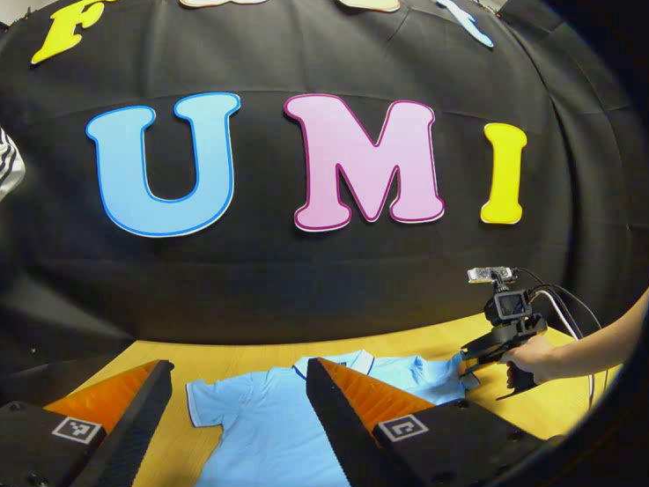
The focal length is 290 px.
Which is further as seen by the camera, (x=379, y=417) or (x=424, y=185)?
(x=424, y=185)

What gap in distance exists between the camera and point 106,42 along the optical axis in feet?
1.11

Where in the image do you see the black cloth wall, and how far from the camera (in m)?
(239,284), 0.577 m

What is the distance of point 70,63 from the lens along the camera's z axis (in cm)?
31.9

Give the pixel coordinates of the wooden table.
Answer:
[560, 407]

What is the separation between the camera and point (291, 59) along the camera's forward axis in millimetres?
474

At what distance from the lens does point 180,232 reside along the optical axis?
0.50 meters

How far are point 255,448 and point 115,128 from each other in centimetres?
69.1

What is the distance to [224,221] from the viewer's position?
52.3 centimetres

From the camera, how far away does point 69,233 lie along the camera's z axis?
0.44 metres

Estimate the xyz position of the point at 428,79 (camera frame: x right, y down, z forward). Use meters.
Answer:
(0.289, -0.431, 0.551)

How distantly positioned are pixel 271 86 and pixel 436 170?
407mm

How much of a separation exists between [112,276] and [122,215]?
17.5cm

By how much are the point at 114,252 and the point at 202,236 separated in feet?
0.69

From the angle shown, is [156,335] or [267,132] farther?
[156,335]

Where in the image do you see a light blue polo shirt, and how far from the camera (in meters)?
(265,442), 0.314 meters

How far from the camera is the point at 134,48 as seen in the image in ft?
1.21

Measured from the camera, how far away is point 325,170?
542mm

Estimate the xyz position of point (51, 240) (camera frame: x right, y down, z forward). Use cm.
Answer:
(-60.8, -0.2, 42.7)

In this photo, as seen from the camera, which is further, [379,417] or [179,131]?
[179,131]
